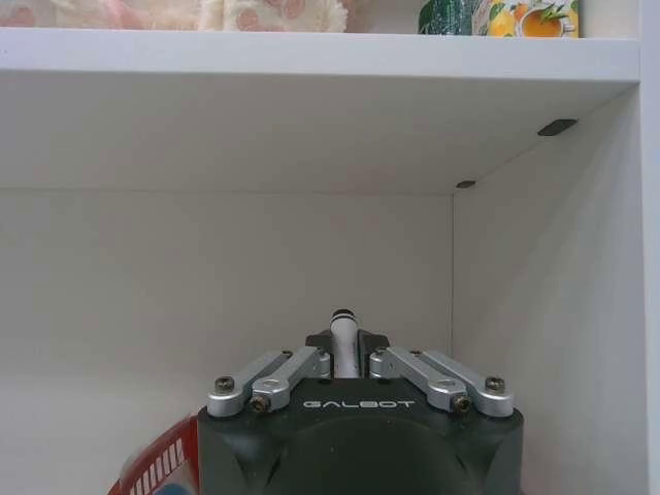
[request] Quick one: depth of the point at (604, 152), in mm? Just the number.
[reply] 175
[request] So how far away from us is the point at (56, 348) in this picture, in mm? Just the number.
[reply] 378
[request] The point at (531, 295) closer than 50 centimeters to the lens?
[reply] Yes
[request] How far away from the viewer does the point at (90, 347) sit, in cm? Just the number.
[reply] 37.7
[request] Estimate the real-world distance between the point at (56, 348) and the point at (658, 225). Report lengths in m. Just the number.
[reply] 0.454
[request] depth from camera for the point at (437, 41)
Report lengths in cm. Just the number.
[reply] 15.6
